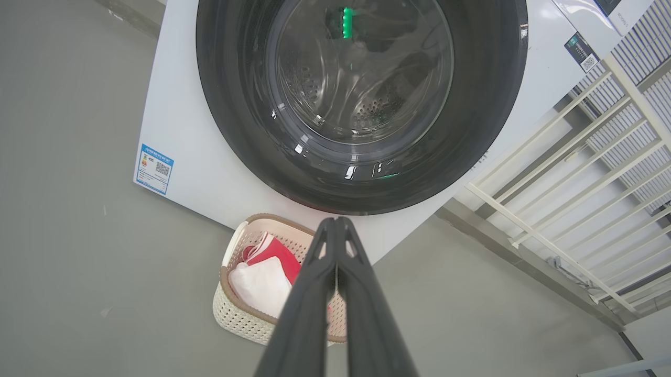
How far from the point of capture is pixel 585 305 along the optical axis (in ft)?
6.520

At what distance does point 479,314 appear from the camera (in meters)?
1.098

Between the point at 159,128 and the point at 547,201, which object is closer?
the point at 159,128

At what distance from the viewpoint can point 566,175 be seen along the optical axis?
5.324ft

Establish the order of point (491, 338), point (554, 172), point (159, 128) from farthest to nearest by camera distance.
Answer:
point (554, 172) > point (491, 338) > point (159, 128)

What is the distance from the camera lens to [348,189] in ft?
1.679

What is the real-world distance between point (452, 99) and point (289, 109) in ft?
0.959

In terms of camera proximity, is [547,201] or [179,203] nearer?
[179,203]

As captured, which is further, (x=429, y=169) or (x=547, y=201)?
(x=547, y=201)

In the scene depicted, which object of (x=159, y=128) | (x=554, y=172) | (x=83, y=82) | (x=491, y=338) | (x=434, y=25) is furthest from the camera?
(x=554, y=172)

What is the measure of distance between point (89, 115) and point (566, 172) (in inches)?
94.17

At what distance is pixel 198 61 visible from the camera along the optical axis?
39.0 centimetres

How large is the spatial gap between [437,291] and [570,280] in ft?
6.038

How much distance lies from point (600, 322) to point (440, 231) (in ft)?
6.490

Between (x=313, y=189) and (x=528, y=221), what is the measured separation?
1.965 metres

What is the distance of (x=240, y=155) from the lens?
0.479m

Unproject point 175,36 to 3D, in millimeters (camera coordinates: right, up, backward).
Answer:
(-270, 273, -397)

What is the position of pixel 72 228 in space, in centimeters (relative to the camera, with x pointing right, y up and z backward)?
(-52.1, -4.9, -46.3)

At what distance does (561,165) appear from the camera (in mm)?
1612

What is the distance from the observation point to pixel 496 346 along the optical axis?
1.006m

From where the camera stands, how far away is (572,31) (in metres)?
0.368

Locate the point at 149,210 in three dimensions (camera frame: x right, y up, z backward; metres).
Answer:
(-0.447, -0.018, -0.580)

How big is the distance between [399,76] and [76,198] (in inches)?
27.34
